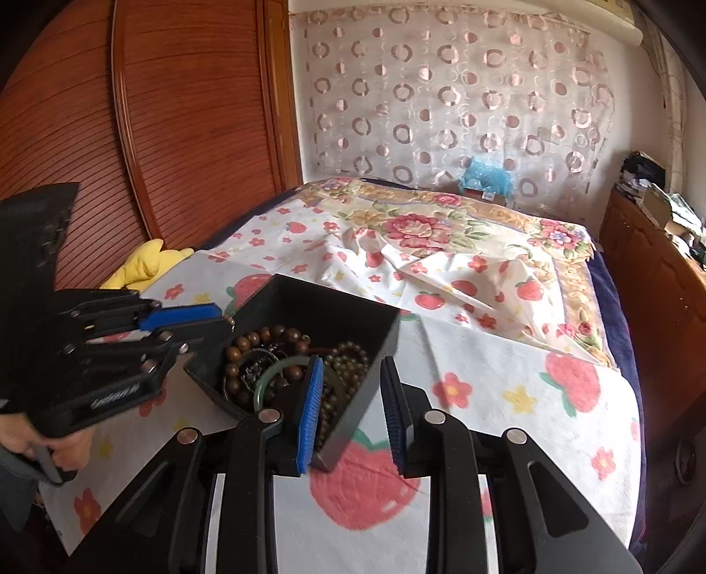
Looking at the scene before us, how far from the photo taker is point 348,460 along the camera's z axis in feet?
0.58

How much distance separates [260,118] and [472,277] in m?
1.11

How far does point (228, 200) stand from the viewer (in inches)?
39.81

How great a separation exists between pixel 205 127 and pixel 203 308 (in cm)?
99.0

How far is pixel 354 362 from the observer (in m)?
0.23

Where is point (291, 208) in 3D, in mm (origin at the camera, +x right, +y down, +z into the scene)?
(-251, -372, 1074)

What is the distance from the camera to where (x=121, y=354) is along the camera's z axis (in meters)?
0.10

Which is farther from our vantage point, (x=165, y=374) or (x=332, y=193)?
(x=332, y=193)

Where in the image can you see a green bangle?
[283, 371]

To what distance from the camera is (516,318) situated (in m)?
0.57

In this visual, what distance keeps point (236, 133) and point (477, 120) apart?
1503 mm

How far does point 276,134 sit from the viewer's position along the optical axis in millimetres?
1107

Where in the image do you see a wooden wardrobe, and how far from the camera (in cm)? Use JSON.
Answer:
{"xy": [176, 133], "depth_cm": 66.3}

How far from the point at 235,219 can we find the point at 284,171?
39.6cm

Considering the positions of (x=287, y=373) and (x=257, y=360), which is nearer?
(x=287, y=373)

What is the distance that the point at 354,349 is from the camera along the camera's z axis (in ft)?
0.79

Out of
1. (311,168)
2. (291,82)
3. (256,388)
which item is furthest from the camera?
(311,168)

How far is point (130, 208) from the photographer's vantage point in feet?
2.09

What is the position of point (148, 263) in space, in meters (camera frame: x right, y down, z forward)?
(-0.486, -0.080, 0.510)

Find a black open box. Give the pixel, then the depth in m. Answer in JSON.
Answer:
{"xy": [366, 339], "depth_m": 0.235}
